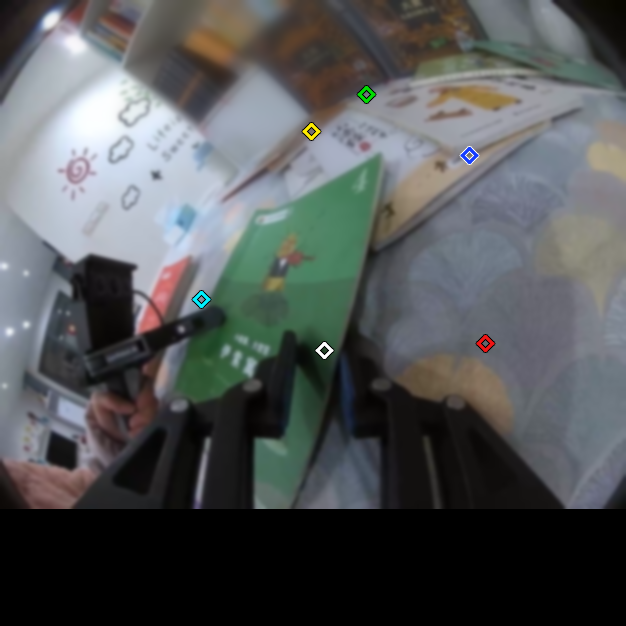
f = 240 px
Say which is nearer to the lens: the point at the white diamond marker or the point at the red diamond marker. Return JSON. {"result": "point at the red diamond marker"}
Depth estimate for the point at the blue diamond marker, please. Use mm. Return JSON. {"result_mm": 104}
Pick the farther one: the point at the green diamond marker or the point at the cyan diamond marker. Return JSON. {"result": "point at the green diamond marker"}
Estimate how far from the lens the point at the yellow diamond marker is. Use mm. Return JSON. {"result_mm": 308}
